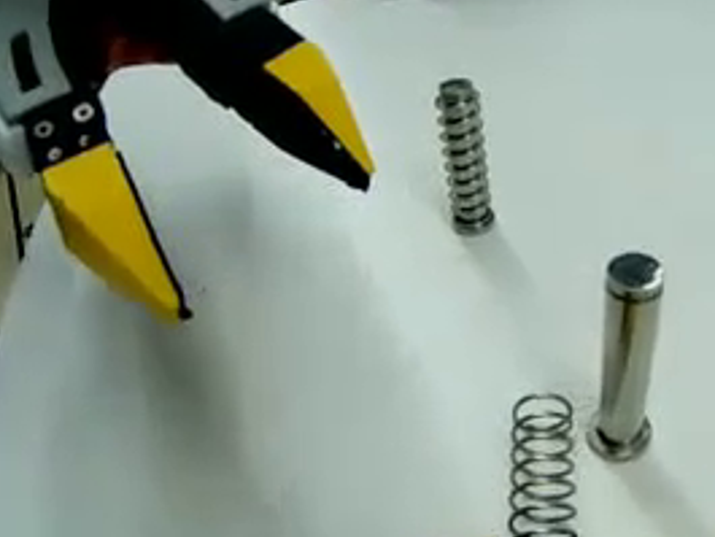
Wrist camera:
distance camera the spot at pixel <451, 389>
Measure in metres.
Approximately 0.159 metres.
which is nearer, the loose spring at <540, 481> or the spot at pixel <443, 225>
The loose spring at <540, 481> is closer.
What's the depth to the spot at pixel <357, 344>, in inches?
Around 7.2 inches.
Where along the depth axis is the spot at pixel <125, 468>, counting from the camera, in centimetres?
The spot at pixel <125, 468> sits about 16.9 centimetres away.
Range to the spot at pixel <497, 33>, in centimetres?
The depth is 39.3 centimetres.
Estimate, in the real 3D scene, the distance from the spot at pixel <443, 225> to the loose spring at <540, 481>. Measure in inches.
Around 4.6 inches.
